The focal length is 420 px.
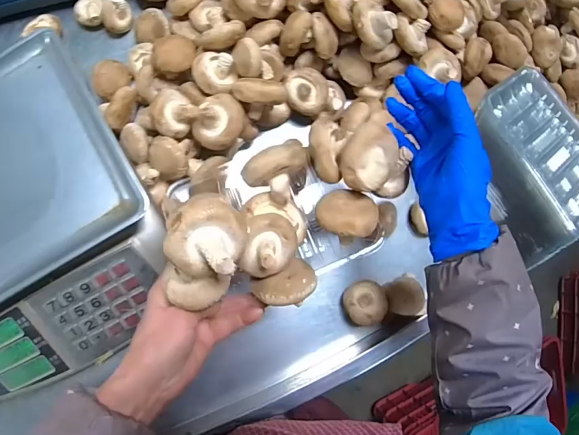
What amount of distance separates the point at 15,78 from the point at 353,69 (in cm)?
38.4

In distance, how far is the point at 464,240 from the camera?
1.024 feet

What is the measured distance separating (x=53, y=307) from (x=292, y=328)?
272 millimetres

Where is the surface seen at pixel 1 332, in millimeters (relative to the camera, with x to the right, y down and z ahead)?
(-302, 128, 360)

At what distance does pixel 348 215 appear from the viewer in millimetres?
340

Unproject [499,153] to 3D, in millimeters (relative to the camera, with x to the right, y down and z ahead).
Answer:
(236, -68, 418)

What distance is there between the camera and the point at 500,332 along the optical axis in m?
0.298

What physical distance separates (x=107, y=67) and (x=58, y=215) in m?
0.203

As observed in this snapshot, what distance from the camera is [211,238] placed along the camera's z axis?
10.76 inches

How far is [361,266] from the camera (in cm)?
51.8

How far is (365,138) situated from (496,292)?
0.161 metres

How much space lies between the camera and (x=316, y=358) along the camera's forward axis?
0.486 meters

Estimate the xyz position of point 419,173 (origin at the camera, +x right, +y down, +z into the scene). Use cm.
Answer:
(11.7, -3.8, 35.9)

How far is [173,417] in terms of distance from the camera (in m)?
0.439

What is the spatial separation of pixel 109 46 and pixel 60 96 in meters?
0.170

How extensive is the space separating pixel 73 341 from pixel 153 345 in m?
0.178

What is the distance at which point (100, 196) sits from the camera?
356mm

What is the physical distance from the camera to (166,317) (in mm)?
297
